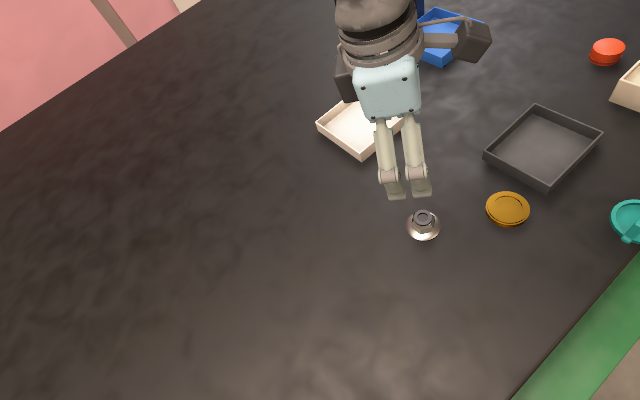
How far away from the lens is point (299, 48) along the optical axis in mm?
894

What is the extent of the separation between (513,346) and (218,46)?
98.0 centimetres

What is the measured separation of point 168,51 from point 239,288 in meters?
0.823

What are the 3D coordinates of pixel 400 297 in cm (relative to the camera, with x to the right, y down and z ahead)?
(11.3, 13.7, 50.0)

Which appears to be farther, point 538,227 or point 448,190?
point 448,190

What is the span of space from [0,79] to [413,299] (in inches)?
103.35

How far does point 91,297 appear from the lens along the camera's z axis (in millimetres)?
638

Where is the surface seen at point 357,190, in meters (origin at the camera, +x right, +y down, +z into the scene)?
(0.065, -0.016, 0.617)

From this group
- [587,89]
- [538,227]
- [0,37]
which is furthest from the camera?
[0,37]

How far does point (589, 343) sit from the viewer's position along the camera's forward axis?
1.503ft

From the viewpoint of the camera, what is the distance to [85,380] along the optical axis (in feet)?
1.817

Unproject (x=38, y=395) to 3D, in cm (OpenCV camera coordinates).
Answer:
(-44.2, 30.7, 56.0)

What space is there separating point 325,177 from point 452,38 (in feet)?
1.250

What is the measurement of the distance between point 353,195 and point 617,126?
0.424 m

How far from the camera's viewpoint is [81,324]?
612 millimetres

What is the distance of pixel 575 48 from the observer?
2.182 ft

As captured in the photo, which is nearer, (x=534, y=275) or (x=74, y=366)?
(x=534, y=275)

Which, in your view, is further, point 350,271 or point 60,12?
point 60,12

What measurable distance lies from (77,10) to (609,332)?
8.950 feet

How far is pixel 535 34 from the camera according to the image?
711 millimetres

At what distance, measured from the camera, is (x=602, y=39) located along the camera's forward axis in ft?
2.055

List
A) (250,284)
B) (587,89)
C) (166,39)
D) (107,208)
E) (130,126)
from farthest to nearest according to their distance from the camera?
(166,39) > (130,126) > (107,208) > (587,89) > (250,284)

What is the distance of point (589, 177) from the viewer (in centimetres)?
52.5
